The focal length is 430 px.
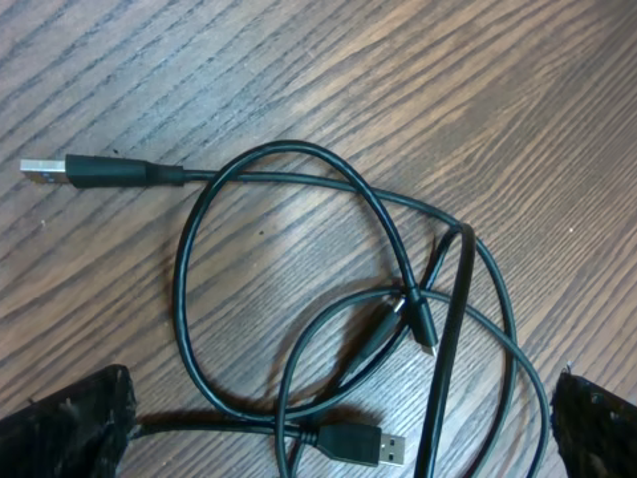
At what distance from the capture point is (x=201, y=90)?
0.554 ft

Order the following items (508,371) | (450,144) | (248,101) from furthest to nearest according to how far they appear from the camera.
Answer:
1. (508,371)
2. (450,144)
3. (248,101)

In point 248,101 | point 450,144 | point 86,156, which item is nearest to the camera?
point 86,156

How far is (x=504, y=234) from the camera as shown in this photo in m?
0.21

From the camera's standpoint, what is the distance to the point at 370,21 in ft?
0.60

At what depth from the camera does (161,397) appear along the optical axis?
6.97 inches

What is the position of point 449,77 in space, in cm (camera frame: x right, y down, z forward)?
(6.0, -7.4, 19.4)

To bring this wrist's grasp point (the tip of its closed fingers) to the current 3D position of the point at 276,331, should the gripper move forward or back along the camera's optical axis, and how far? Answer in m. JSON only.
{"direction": "forward", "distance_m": 0.091}

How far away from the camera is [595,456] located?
7.7 centimetres

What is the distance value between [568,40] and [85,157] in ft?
0.73

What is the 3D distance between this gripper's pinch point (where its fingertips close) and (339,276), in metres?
0.10

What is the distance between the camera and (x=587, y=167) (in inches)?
8.59

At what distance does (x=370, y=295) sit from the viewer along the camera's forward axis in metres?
0.19

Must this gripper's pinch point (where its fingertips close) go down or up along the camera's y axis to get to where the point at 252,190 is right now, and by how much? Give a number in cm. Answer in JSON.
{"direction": "up", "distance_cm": 5.3}

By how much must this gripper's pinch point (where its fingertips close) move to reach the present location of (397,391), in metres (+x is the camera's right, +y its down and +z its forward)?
(0.032, 0.039, 0.109)

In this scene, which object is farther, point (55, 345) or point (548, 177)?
point (548, 177)

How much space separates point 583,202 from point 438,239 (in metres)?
0.09

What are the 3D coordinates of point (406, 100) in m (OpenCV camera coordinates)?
(0.039, -0.062, 0.190)

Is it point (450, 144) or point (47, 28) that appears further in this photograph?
point (450, 144)

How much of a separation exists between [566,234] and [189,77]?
0.645ft

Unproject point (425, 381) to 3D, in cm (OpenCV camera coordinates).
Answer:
(5.2, 7.0, 20.7)

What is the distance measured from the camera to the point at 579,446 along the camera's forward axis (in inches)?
3.22

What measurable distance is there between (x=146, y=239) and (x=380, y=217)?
9.4 centimetres

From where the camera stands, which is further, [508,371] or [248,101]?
[508,371]

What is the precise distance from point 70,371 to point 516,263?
0.20 m

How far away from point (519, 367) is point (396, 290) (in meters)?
0.09

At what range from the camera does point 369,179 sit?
189 mm
